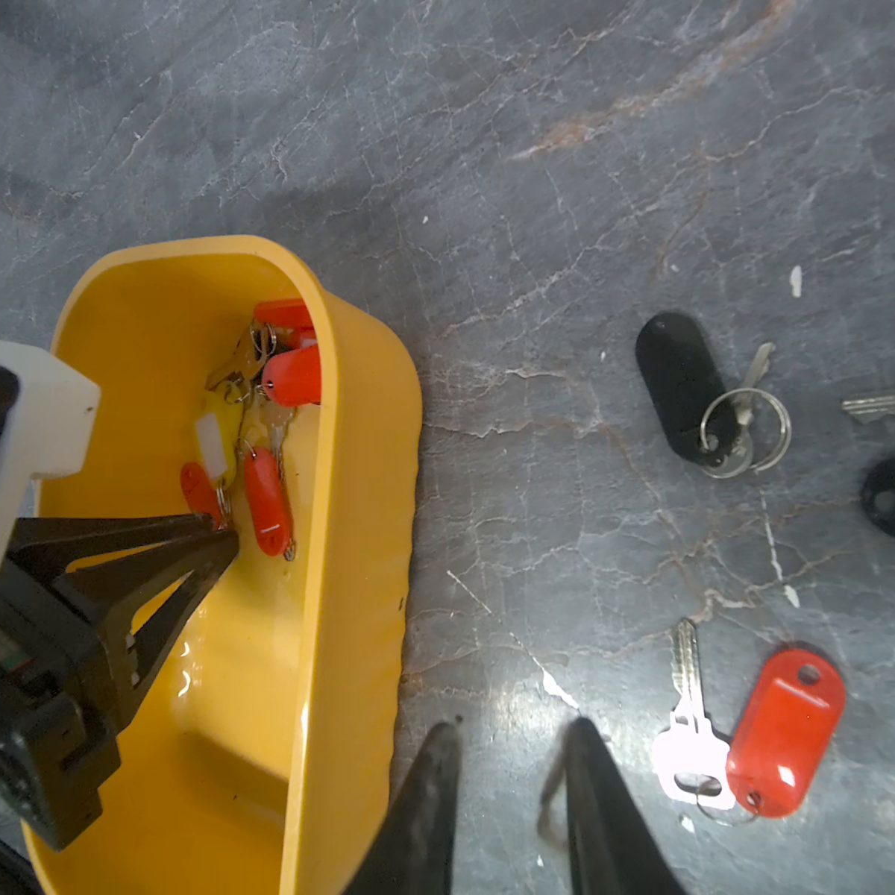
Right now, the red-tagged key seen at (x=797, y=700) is 102 millimetres from the gripper tips.
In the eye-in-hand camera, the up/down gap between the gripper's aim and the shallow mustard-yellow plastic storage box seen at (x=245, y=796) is 163 millimetres down.
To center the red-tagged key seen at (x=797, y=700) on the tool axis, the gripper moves 84 millimetres right and 42 millimetres down.
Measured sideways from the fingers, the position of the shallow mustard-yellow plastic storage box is 130 millimetres left.
